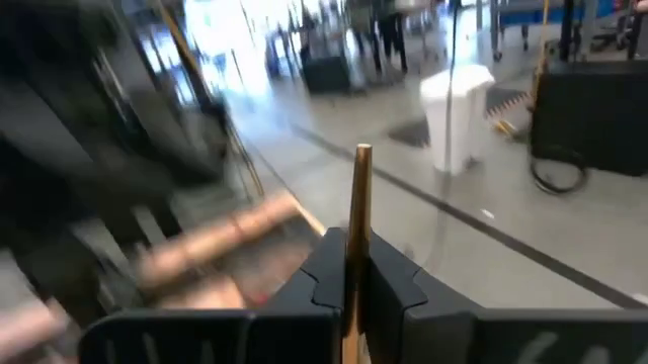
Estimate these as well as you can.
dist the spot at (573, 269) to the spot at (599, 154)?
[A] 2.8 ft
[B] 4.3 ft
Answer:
A
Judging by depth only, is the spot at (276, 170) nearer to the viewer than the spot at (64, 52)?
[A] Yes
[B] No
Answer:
B
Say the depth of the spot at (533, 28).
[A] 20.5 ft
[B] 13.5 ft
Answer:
B
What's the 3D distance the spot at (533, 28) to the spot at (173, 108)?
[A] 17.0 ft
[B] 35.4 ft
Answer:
A
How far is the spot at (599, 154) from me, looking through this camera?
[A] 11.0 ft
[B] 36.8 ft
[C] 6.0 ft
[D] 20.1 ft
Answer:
C
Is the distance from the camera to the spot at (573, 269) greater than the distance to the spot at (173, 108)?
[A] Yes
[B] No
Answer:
A
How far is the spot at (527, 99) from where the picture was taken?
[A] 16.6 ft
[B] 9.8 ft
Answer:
B
